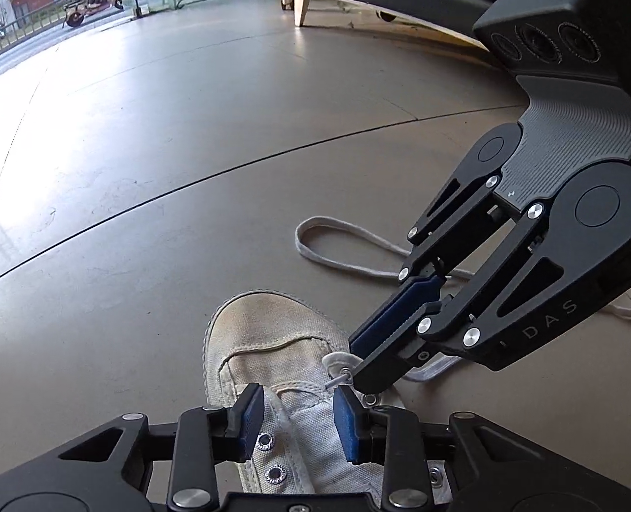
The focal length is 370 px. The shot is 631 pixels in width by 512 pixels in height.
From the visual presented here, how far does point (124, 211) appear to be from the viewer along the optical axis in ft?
0.999

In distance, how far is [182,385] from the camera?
0.632 ft

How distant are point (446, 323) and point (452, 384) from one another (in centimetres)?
8.7

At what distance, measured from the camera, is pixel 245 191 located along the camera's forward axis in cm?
31.6

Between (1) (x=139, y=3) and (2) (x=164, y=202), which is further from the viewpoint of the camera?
(1) (x=139, y=3)

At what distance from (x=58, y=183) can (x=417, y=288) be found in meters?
0.402

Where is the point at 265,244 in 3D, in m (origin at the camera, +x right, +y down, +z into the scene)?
(-0.037, -0.009, 0.271)

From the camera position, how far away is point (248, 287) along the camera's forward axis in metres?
0.242

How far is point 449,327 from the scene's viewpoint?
0.129m

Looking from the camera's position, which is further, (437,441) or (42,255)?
(42,255)

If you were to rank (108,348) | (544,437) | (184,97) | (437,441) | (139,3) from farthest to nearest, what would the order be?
(139,3) → (184,97) → (108,348) → (544,437) → (437,441)

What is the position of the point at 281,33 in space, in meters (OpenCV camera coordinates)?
(-0.076, -0.546, 0.776)

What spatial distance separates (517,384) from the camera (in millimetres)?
193

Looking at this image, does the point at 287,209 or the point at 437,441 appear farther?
the point at 287,209

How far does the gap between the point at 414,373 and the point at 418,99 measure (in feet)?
1.369

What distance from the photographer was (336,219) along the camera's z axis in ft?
0.957

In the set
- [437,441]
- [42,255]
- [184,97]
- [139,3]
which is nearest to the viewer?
[437,441]

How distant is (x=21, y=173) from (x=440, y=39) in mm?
981

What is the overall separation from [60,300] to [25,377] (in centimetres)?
6.7

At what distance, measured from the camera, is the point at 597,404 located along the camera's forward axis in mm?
178

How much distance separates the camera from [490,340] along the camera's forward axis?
0.111 metres

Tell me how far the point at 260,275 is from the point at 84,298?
13.6 centimetres

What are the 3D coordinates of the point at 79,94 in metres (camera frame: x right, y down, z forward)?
(-0.466, -0.345, 0.581)
